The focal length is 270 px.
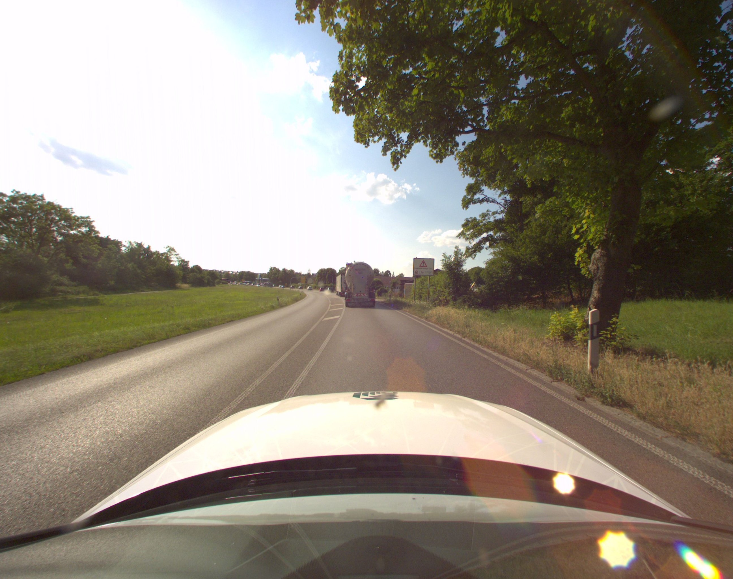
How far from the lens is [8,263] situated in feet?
109

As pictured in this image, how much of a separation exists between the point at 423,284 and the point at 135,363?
23.1 meters

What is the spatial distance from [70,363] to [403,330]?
345 inches

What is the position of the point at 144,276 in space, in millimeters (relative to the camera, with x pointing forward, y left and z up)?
(78283, 64779, 3149)

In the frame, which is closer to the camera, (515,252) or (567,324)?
(567,324)

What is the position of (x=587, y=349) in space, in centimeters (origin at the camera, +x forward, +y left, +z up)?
(533, -420, -118)

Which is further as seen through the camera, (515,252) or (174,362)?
(515,252)

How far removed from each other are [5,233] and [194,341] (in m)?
49.8

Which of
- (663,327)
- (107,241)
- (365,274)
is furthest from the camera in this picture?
(107,241)

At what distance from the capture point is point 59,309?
24.4m

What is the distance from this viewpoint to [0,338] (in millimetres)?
11307

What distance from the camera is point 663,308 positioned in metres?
9.55

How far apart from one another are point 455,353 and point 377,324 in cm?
561

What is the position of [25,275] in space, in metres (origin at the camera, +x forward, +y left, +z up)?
(32.49, 40.99, 1.49)

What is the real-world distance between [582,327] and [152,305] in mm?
37335

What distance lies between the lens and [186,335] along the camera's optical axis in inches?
383

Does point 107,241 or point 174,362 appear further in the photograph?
point 107,241

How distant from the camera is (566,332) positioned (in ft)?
20.4

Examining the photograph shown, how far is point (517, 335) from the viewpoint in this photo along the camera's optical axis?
738 cm

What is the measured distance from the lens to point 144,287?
66.9 metres

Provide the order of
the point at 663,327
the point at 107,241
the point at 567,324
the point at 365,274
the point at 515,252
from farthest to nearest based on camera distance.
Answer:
the point at 107,241 > the point at 365,274 > the point at 515,252 > the point at 663,327 > the point at 567,324

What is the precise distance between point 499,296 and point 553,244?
4233 millimetres

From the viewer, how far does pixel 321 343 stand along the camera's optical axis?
780 centimetres
